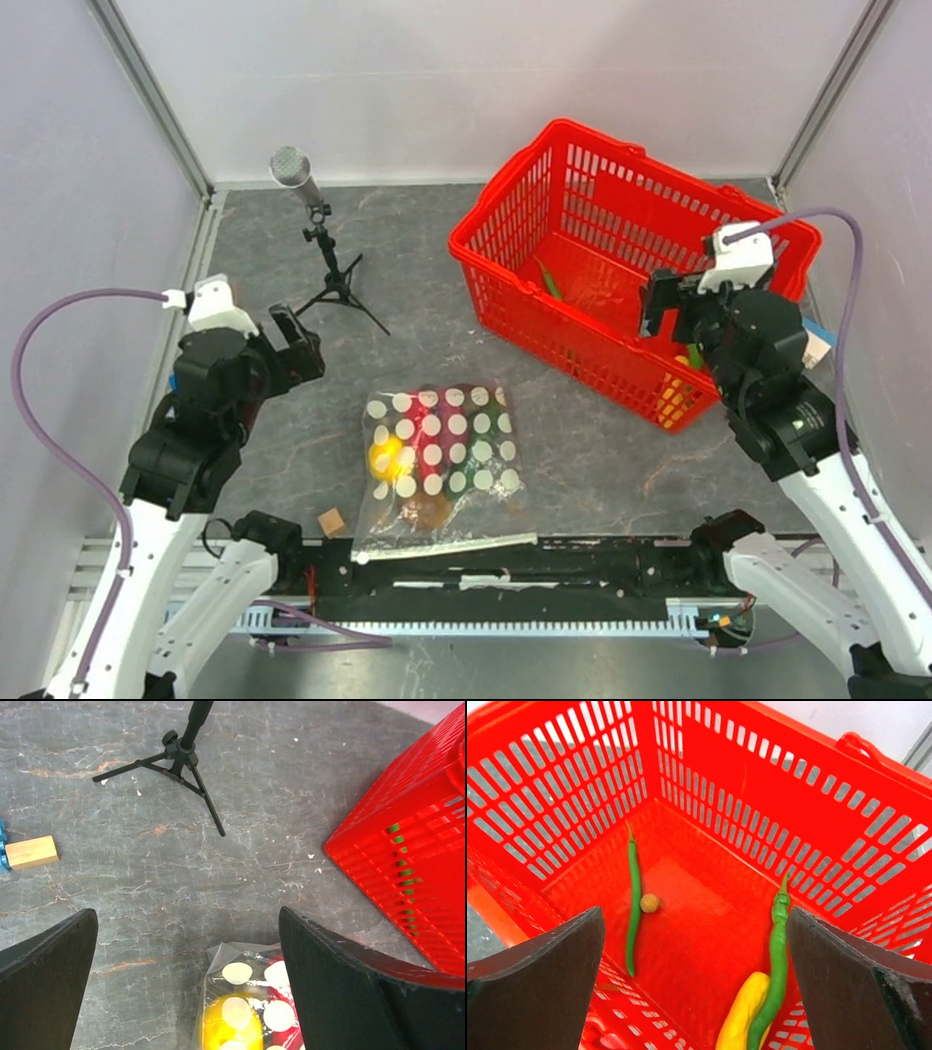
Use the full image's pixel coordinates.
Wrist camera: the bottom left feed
The zip-top bag near 245,981: left or right of the hand? right
From the tips of the fingers, how far forward along the approach axis is the wooden block near 32,851 (centimeters)? Leave out the unit. 15.9
Which way to the wooden block near 32,851 from the tool tip, left or right? left
Along the tool's pointing axis, how far past the tip is the zip-top bag near 245,981 (centimeters)? Leave out the unit. 3.4
